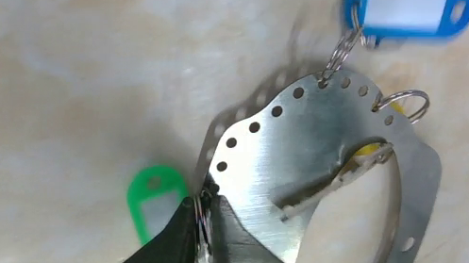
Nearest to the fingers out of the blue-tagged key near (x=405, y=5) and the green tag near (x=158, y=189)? The green tag.
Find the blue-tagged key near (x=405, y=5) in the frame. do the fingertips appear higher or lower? Lower.
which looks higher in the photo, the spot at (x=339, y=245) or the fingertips The fingertips.
